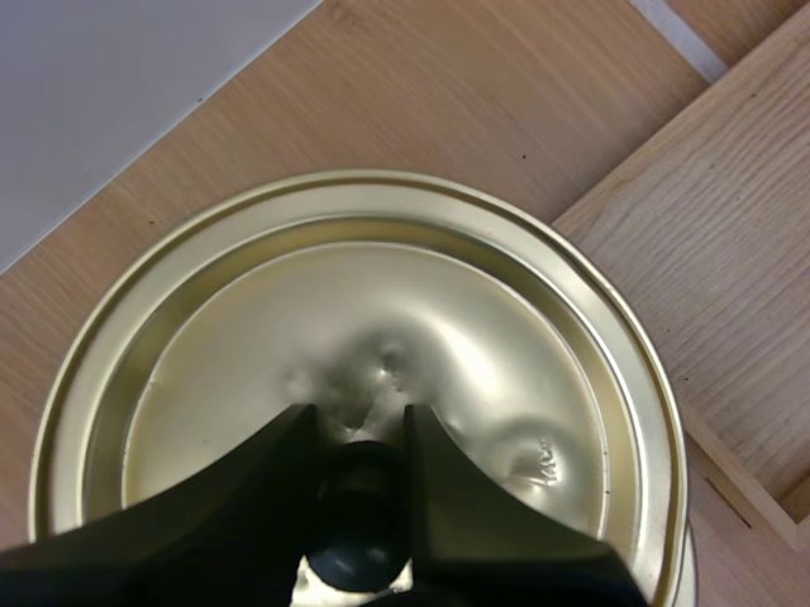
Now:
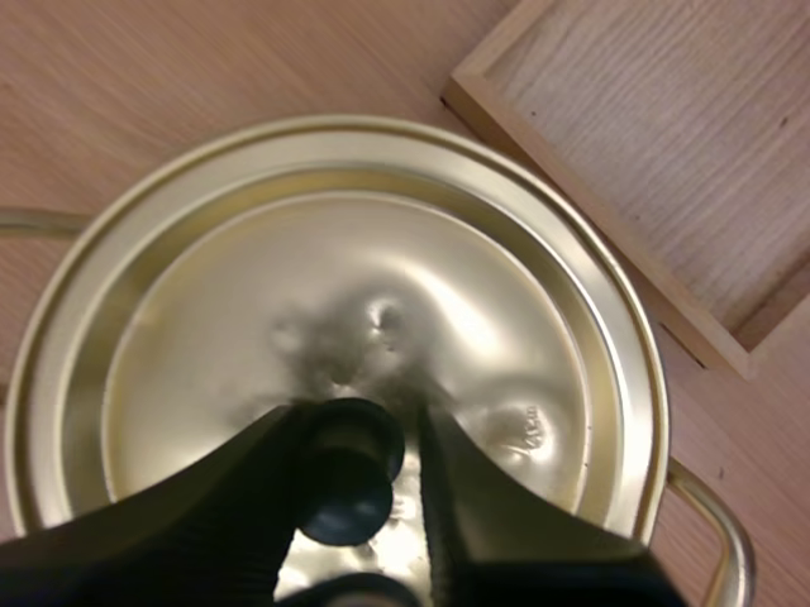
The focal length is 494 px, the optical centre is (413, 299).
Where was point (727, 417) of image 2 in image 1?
[775, 582]
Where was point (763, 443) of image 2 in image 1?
out of view
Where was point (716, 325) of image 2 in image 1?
[763, 492]
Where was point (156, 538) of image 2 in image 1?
on the gripper
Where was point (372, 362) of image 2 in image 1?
moved
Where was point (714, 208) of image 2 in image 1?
[759, 375]
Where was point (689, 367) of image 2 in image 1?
[734, 524]
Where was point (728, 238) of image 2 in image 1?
[773, 405]
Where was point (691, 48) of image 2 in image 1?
[738, 233]
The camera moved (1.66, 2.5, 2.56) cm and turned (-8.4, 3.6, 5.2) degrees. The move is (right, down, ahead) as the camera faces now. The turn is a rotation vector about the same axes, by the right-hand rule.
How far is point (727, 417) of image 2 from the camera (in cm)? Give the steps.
In image 1: (775, 582)
Lens distortion: small
Without the rotation = (775, 582) rotated by (8.4, -3.6, -5.2) degrees = (727, 455)
Disparity in y = 455 − 417 = 38 px
Pixels from centre = 455 − 299 = 156 px
Depth = (focal length × move down − pixels from centre × move ahead) / disparity = (494 × 2.5 − 156 × 2.56) / 38 = (1235 − 399.36) / 38 = 835.64 / 38 = 22.0 cm
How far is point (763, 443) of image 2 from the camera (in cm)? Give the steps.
In image 1: out of view, so can't triangulate
Depth by eye ≈ 21.5 cm
